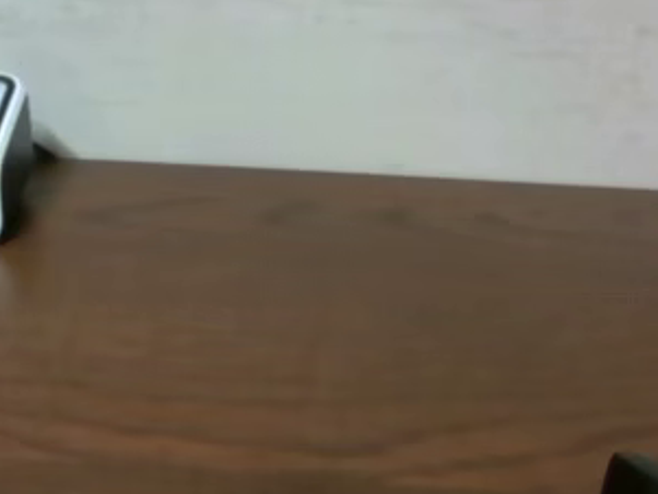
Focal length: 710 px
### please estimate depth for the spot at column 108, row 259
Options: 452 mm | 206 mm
452 mm

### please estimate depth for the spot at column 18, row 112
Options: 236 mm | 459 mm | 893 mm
459 mm

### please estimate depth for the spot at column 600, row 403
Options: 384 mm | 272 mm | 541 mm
384 mm

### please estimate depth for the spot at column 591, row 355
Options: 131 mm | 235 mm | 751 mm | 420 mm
420 mm

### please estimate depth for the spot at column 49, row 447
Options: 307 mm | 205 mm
307 mm

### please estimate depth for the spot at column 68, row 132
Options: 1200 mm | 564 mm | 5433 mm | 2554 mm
564 mm

